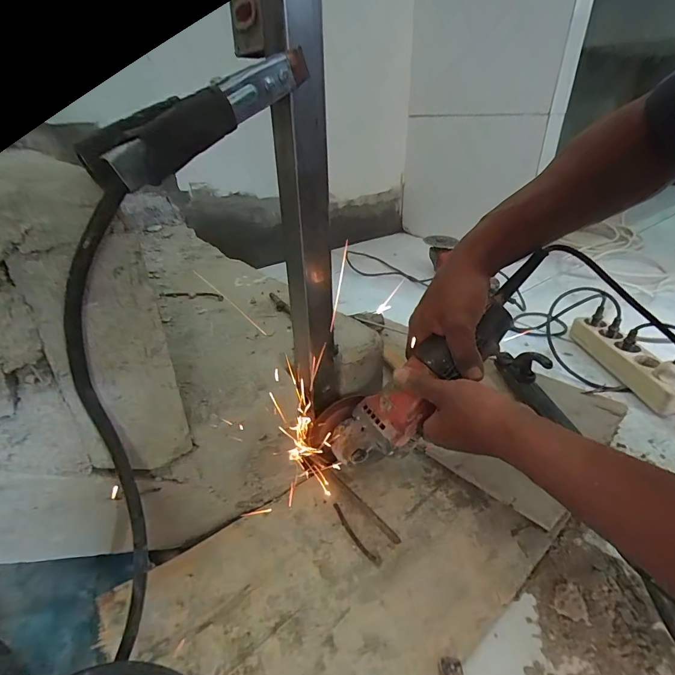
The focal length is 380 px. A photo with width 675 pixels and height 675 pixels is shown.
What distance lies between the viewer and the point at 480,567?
14.92 inches

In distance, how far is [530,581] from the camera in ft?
1.21

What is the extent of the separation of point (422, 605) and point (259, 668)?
147 millimetres

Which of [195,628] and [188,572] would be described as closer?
[195,628]

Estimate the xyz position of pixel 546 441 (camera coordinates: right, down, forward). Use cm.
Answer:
(16.5, 8.2, 30.4)

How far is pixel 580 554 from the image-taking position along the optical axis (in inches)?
15.57

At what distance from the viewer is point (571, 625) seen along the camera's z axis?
13.42 inches

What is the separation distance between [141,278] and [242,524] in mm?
286

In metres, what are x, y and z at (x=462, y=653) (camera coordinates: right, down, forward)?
(0.105, 0.264, 0.321)

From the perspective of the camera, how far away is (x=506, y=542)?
40.0 centimetres

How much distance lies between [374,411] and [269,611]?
20.6cm

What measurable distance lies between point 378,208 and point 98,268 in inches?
50.21

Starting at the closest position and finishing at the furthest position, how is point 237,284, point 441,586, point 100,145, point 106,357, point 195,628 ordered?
point 100,145 < point 106,357 < point 195,628 < point 441,586 < point 237,284

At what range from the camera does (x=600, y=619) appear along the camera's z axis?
34.3 centimetres

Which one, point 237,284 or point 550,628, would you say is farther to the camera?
point 237,284

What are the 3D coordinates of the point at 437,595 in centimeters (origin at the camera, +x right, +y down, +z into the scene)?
(9.3, 24.0, 35.7)

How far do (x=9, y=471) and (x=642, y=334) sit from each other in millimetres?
826

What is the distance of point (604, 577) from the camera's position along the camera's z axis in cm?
36.8

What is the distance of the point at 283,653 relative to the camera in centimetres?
31.5

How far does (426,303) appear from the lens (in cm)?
41.9

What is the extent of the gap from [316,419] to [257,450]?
7.7cm

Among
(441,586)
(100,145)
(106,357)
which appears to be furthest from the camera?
(441,586)

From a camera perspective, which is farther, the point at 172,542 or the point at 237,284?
the point at 237,284
